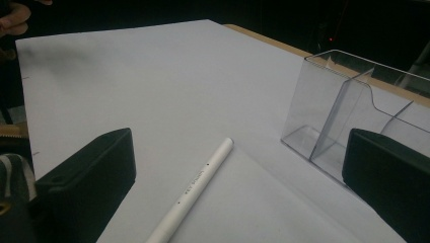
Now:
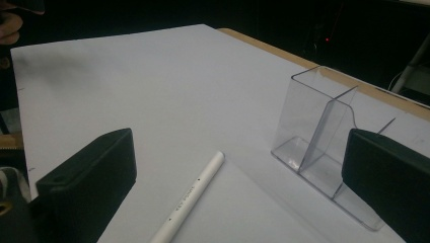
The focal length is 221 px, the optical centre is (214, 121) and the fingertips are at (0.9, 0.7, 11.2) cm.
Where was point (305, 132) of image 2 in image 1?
[316, 121]
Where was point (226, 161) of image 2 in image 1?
[235, 147]
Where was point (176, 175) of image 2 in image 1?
[184, 161]
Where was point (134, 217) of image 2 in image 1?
[141, 201]
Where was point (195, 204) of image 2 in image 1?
[205, 187]
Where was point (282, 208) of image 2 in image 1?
[294, 194]
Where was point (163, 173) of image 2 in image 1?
[171, 159]
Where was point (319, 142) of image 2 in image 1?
[330, 131]
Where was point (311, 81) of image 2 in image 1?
[324, 65]
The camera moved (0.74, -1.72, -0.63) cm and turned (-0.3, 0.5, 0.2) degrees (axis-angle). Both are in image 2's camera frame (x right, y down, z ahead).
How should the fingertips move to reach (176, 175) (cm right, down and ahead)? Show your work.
In image 1: (184, 161)
Lens distortion: small
Corrected for the turn = (184, 161) rotated by (0.3, -0.5, -0.2) degrees = (182, 160)
Shift in y = 160 - 175 = -15 px
Pixels from centre = 160 - 121 = 39 px
Depth = (focal length * move down - pixels from centre * move ahead) / shift = (221 * (-1.72) - 39 * (-0.63)) / (-15) = (-380.12 - (-24.57)) / (-15) = -355.55 / (-15) = 23.7 cm
Right of the camera = (x - centre x) * depth / focal length = (176 - 214) * 23.7 / 221 = -4.1 cm
Down from the camera = (y - centre y) * depth / focal length = (175 - 121) * 23.7 / 221 = 5.8 cm
Offset = (right, down, depth) - fingertips = (-4.1, 5.8, 23.7) - (0.9, 0.7, 11.2) = (-5.0, 5.1, 12.5) cm
Is that point where the fingertips would close? no
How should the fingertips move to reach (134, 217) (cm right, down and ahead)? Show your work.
In image 1: (141, 201)
Lens distortion: small
Corrected for the turn = (141, 201) rotated by (0.3, -0.5, -0.2) degrees = (139, 200)
Shift in y = 200 - 217 = -17 px
Pixels from centre = 200 - 121 = 79 px
Depth = (focal length * move down - pixels from centre * move ahead) / shift = (221 * (-1.72) - 79 * (-0.63)) / (-17) = (-380.12 - (-49.77)) / (-17) = -330.35 / (-17) = 19.4 cm
Right of the camera = (x - centre x) * depth / focal length = (134 - 214) * 19.4 / 221 = -7.0 cm
Down from the camera = (y - centre y) * depth / focal length = (217 - 121) * 19.4 / 221 = 8.4 cm
Offset = (right, down, depth) - fingertips = (-7.0, 8.4, 19.4) - (0.9, 0.7, 11.2) = (-7.9, 7.7, 8.2) cm
Is that point where the fingertips would close? no
